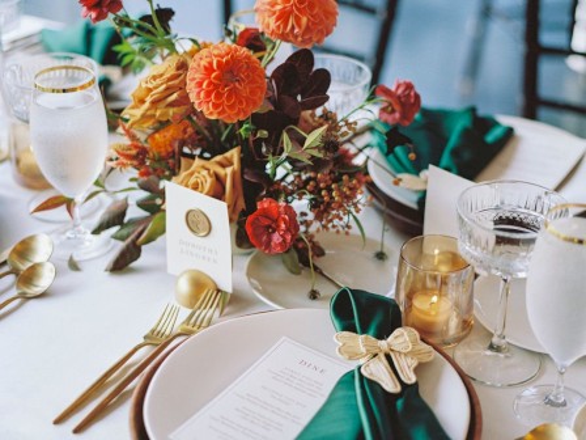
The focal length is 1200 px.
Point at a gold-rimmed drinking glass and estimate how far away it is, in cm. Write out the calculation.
Location: (69, 146)
Opposite edges: (62, 67), (80, 258)
Span in the image = sqrt((80 - 62)^2 + (258 - 67)^2) = 192 px
Actual span: about 17.3 cm
Distance = focal length * actual span / span in the image = 1200 * 17.3 / 192 = 108.1 cm
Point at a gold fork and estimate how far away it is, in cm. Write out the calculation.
Location: (183, 330)
Opposite edges: (73, 431), (225, 292)
Span in the image = sqrt((225 - 73)^2 + (431 - 292)^2) = 206 px
Actual span: about 17.7 cm
Distance = focal length * actual span / span in the image = 1200 * 17.7 / 206 = 103.1 cm
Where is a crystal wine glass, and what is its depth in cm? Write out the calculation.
Location: (504, 257)
Opposite edges: (493, 385), (504, 181)
Span in the image = sqrt((504 - 493)^2 + (385 - 181)^2) = 204 px
Actual span: about 16.7 cm
Distance = focal length * actual span / span in the image = 1200 * 16.7 / 204 = 98.2 cm
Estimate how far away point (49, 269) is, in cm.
109.3
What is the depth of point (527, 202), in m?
0.98
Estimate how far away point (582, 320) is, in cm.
87.4
